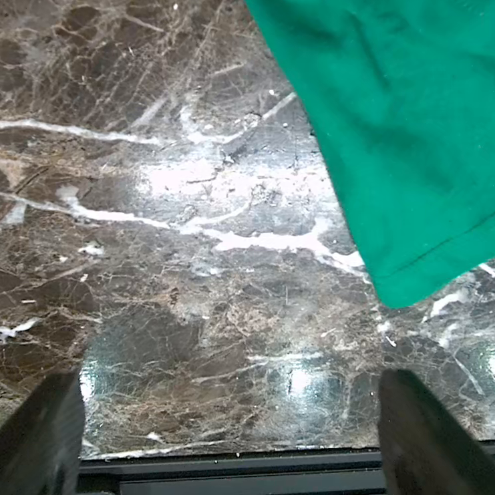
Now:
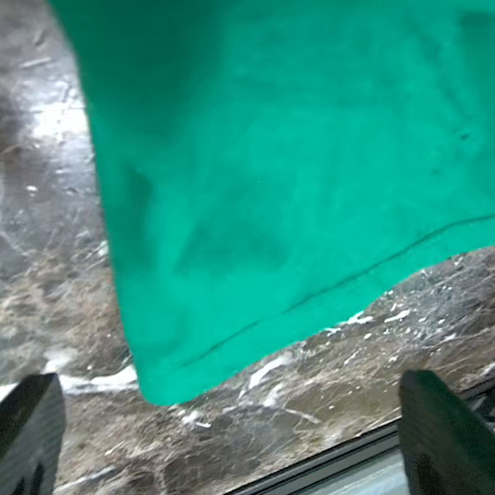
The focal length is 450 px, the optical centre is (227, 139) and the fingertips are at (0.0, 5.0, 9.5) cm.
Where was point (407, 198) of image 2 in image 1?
out of view
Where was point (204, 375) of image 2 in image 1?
[417, 281]
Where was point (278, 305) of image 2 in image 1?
[460, 225]
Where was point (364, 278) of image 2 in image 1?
out of view
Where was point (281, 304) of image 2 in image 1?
[463, 225]
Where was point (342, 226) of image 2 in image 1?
[493, 161]
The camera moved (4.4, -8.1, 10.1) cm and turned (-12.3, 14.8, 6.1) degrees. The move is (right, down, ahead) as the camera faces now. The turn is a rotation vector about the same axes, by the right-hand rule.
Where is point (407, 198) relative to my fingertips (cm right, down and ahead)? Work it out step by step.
Same point in image 1: out of view, so can't triangulate
Depth: about 15.5 cm
Right of the camera = (x - centre x) * depth / focal length = (407 - 227) * 15.5 / 450 = 6.2 cm
Down from the camera = (y - centre y) * depth / focal length = (198 - 139) * 15.5 / 450 = 2.0 cm
Offset = (right, down, depth) - fingertips = (6.2, 2.0, 15.5) - (0.0, 5.0, 9.5) = (6.2, -3.0, 6.0) cm
Would closing now pinch that exact spot? no
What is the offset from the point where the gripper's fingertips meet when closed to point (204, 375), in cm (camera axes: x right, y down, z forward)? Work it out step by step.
Same point in image 1: (417, 281)
Lens distortion: small
With the camera's turn undone = (417, 281) rotated by (12.3, -14.8, -6.1) degrees = (294, 161)
Shift in y = 161 - 375 = -214 px
Pixels from centre = 161 - 139 = 22 px
Depth = (focal length * move down - pixels from centre * move ahead) / shift = (450 * (-8.1) - 22 * 10.1) / (-214) = (-3645 - 222.2) / (-214) = -3867.2 / (-214) = 18.1 cm
Right of the camera: about -0.9 cm
Down from the camera: about 8.8 cm
Offset = (right, down, depth) - fingertips = (-0.9, 8.8, 18.1) - (0.0, 5.0, 9.5) = (-0.9, 3.8, 8.6) cm
Would closing now pinch that exact spot? no
